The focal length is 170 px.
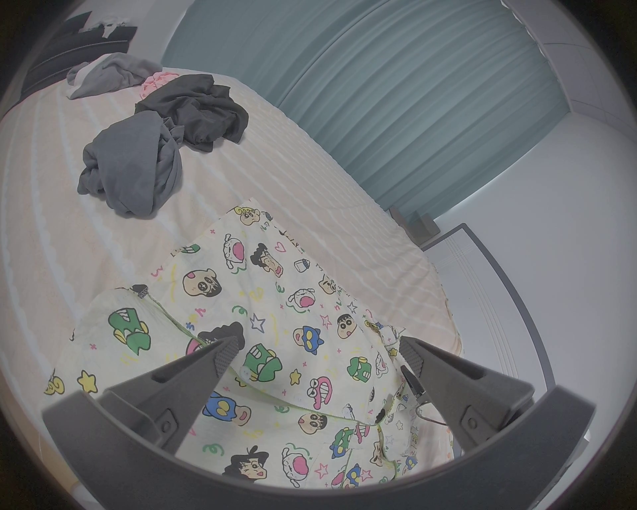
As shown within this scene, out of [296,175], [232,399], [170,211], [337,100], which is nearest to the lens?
[232,399]

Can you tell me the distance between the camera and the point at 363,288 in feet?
1.407

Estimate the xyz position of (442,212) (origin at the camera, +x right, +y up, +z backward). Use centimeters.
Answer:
(116.8, 39.4, -137.8)

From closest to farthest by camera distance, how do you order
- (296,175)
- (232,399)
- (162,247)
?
(232,399) → (162,247) → (296,175)

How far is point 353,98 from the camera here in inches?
38.93

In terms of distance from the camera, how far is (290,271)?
293 mm

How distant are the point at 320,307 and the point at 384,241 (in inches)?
22.41

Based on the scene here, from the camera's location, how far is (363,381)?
0.818ft

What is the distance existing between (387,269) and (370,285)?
0.569 feet

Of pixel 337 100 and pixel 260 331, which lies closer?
pixel 260 331

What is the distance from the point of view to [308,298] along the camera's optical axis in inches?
11.31

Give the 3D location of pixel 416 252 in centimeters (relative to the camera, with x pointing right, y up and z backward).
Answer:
(50.7, 1.4, -80.8)

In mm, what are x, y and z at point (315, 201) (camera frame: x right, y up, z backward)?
(-8, 161, -508)

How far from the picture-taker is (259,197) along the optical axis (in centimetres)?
34.4

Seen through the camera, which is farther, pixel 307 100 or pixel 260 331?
pixel 307 100

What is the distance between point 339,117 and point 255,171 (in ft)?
3.811

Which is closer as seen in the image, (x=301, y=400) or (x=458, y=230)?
(x=301, y=400)

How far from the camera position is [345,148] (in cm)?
125.7

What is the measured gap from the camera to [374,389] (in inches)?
10.52

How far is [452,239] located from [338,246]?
116.1cm

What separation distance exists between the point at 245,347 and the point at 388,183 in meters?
1.563

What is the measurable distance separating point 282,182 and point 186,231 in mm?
303

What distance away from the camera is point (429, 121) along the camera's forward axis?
0.956m
